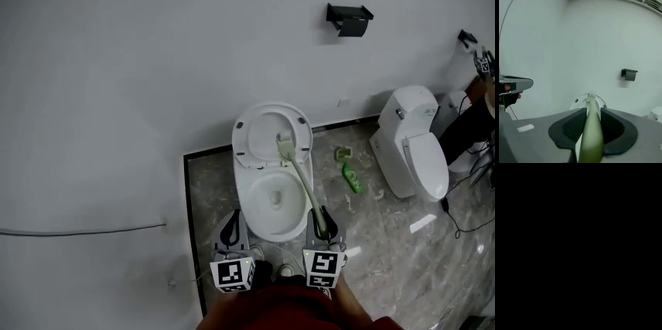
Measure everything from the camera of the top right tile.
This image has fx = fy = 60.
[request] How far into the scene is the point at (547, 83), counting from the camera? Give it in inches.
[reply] 37.4
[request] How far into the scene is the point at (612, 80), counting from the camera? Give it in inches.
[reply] 27.3
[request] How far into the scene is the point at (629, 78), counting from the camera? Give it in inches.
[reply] 21.9
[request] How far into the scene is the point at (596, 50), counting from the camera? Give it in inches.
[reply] 28.2
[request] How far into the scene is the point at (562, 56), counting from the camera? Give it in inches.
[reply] 33.9
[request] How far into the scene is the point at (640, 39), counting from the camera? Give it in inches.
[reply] 19.6
